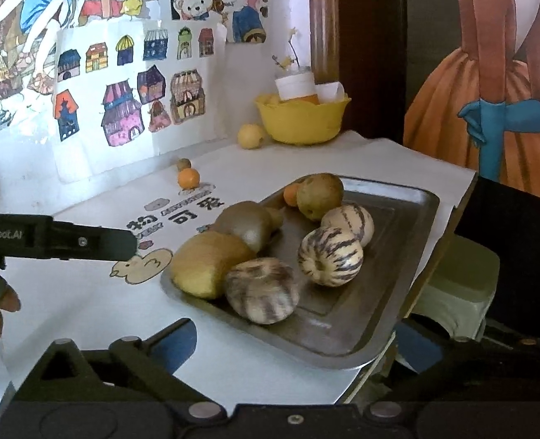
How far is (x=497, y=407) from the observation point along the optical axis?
4.0cm

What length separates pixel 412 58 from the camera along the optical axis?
2.318 feet

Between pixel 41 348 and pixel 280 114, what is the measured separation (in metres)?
0.552

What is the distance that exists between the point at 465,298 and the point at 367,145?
16.14 inches

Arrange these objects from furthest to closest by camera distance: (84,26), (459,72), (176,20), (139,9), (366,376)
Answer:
1. (459,72)
2. (176,20)
3. (139,9)
4. (84,26)
5. (366,376)

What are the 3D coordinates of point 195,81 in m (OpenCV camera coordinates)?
(-0.150, -0.276, 0.563)

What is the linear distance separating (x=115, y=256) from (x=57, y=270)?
0.722 feet

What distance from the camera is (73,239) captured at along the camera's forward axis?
14.2 cm

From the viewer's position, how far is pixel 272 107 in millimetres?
589

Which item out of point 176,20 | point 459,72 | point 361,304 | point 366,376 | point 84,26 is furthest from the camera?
point 459,72

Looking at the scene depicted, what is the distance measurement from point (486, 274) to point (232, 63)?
0.771 meters

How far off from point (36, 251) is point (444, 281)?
0.728 meters

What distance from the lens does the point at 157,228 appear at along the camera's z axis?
376 millimetres

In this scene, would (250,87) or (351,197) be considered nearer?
(351,197)

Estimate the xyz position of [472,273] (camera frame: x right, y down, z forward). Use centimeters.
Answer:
(48.6, 12.1, 62.4)

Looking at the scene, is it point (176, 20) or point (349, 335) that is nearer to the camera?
point (349, 335)

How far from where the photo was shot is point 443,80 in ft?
2.208

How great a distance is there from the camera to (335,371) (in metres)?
0.185

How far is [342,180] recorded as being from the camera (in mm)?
439

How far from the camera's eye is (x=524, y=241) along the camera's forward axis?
0.657 m

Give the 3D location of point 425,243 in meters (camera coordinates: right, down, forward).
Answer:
(0.149, 0.021, 0.270)

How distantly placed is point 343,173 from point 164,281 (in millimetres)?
341

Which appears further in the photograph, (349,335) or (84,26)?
(84,26)
